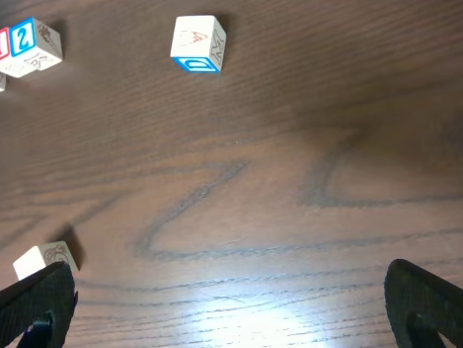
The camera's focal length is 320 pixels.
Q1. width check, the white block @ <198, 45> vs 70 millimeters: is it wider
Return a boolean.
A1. false

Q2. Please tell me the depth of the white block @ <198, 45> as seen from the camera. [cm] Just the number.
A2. 22.3

